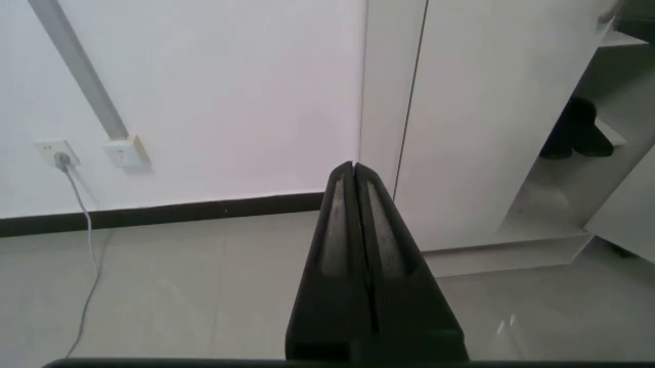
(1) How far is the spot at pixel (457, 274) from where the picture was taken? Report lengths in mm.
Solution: That's 916 millimetres.
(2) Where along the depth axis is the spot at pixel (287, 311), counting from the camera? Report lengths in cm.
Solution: I'd estimate 78.8 centimetres.
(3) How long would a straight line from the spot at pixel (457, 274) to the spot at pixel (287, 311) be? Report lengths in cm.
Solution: I get 48.0 centimetres.
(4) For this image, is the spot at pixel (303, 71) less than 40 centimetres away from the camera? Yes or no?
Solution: No.
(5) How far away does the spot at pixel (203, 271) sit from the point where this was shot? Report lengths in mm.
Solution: About 911 millimetres from the camera.
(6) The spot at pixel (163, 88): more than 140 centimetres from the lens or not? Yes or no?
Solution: No.
